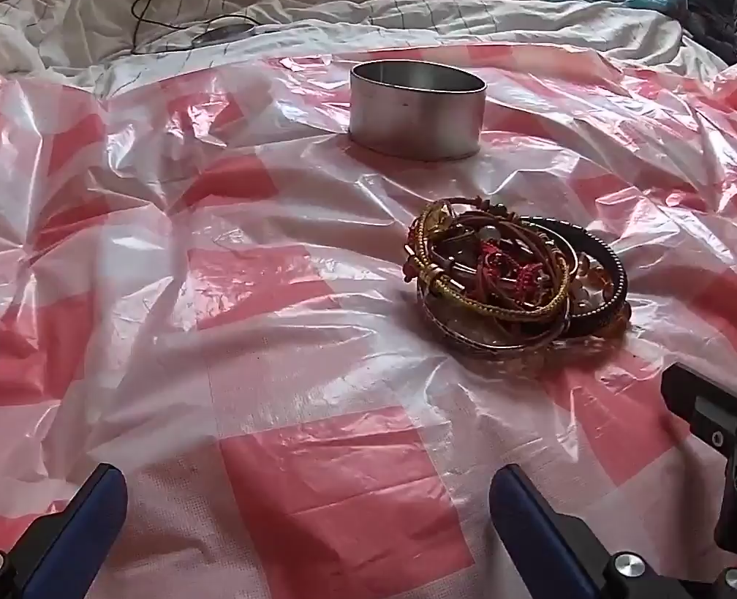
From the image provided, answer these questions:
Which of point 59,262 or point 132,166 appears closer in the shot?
point 59,262

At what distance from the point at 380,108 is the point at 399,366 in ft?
0.644

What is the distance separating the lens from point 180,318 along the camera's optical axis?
16.9 cm

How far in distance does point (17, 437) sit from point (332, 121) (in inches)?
11.69

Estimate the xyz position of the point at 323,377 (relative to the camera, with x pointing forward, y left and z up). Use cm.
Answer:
(14.5, 1.5, -2.5)

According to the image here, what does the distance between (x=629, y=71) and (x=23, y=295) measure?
0.783 metres

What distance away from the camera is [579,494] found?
0.118m

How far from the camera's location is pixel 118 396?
136 mm

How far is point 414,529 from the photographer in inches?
4.23

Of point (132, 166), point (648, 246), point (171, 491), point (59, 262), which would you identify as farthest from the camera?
point (132, 166)

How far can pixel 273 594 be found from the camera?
0.095 m

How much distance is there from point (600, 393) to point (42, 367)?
0.227m

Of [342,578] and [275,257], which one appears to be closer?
[342,578]

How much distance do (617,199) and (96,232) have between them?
312mm

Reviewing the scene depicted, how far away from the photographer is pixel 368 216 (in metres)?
0.239

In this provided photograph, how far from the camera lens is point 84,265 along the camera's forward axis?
0.629 feet

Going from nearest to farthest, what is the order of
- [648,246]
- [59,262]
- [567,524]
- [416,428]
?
[567,524] → [416,428] → [59,262] → [648,246]

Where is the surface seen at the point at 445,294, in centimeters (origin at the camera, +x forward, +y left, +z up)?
(17.0, -2.9, 0.2)

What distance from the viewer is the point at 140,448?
118 mm

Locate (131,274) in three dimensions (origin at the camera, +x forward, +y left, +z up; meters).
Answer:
(0.190, 0.110, 0.014)

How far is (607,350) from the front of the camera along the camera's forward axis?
0.576 ft

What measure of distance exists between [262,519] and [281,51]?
53.1cm

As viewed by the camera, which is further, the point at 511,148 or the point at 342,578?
the point at 511,148
